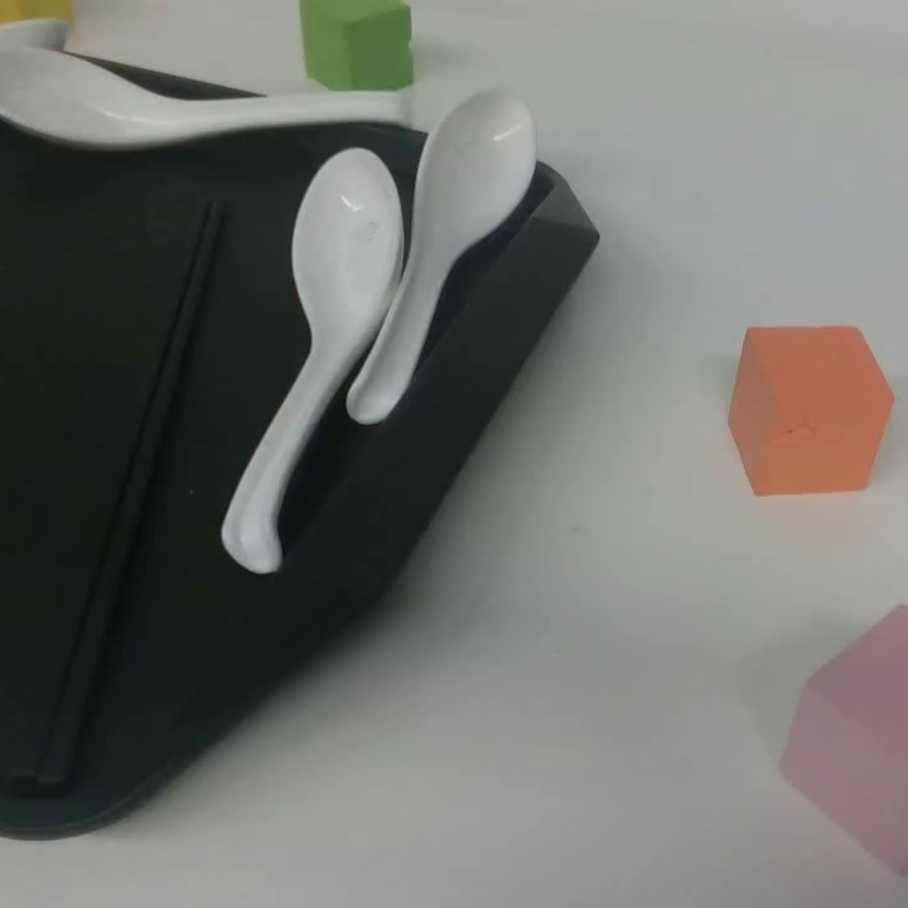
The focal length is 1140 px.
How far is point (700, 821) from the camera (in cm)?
24.7
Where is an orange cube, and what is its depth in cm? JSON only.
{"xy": [814, 399], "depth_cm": 30.1}
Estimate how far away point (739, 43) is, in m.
0.559
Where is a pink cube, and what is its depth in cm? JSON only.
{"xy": [858, 720], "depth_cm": 22.4}
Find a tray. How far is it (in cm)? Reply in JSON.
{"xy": [197, 632], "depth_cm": 27.3}
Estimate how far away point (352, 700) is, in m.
0.265
